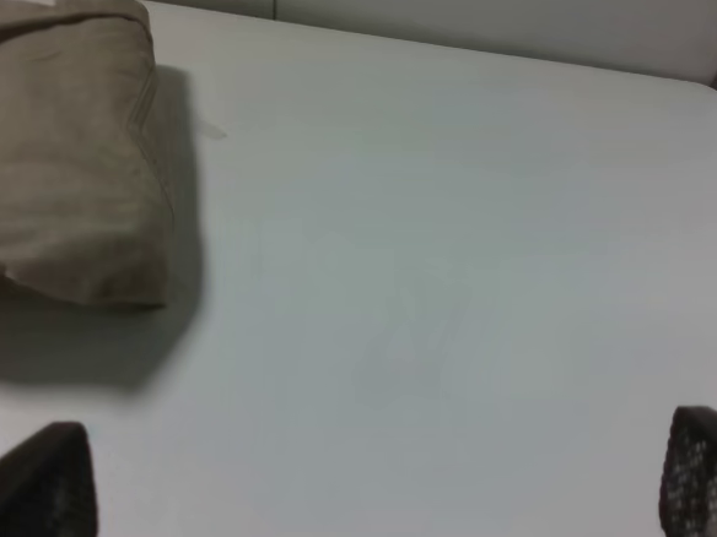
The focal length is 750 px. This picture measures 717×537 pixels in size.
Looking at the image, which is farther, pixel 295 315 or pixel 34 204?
pixel 295 315

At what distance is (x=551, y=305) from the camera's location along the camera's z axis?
494mm

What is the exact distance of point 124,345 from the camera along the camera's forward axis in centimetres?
42.9

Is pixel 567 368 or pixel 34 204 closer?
pixel 34 204

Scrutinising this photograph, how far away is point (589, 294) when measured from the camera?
19.88 inches

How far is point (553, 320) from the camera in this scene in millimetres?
486

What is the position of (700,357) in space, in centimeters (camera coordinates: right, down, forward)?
(21.9, 5.7, 48.3)

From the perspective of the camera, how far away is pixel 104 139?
1.455 ft

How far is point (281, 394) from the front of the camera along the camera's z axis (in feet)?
1.39

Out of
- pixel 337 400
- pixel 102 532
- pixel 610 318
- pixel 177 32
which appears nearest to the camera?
pixel 102 532

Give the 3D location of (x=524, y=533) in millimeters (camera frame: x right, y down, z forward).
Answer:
(86, 138, 390)

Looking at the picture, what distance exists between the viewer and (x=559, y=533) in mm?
392

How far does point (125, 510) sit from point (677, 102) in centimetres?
56.2

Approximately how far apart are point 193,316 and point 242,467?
102 mm

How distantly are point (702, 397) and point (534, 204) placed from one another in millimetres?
177

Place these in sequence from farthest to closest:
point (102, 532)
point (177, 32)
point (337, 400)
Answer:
point (177, 32), point (337, 400), point (102, 532)

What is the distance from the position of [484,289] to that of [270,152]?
0.614ft

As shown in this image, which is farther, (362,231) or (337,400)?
(362,231)

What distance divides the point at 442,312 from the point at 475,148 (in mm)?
169

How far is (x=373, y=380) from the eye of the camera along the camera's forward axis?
438 millimetres

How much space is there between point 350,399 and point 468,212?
182 mm

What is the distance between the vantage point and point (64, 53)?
0.48m

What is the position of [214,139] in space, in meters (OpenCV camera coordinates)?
(-0.106, -0.095, 0.553)
